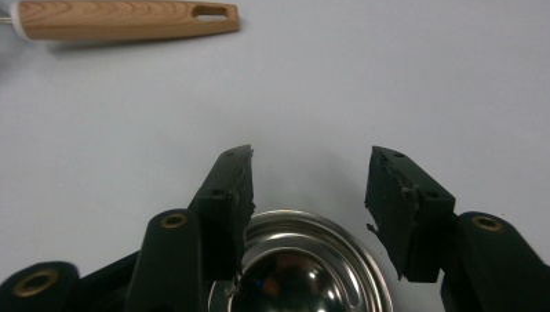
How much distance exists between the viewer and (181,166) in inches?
5.95

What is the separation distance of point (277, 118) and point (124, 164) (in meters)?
0.083

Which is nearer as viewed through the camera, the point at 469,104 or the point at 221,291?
the point at 221,291

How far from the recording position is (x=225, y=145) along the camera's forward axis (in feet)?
0.517

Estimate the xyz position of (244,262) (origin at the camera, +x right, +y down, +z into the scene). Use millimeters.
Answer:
(-10, 35, 98)

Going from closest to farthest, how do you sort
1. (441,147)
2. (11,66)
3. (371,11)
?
1. (441,147)
2. (11,66)
3. (371,11)

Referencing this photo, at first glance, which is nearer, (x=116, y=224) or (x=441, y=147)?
(x=116, y=224)

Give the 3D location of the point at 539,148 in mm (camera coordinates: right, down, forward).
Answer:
(145, -4, 160)

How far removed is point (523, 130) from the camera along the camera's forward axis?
16.5cm

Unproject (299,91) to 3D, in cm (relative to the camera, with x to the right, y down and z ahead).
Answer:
(1.5, -3.8, 17.7)

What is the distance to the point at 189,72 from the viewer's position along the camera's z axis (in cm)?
18.3

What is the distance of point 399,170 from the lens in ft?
0.269

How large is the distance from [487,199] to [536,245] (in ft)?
0.089

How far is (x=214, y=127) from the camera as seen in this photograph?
6.42 inches

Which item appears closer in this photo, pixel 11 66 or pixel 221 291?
pixel 221 291

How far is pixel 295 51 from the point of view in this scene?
0.194m

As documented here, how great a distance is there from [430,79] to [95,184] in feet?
0.646

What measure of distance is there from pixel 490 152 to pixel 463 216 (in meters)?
0.116

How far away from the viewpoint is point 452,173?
152 mm

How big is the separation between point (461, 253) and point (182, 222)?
61mm

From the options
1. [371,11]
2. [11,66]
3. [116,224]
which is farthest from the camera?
[371,11]

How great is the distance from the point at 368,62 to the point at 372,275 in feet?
0.431

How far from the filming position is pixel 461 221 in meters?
0.067
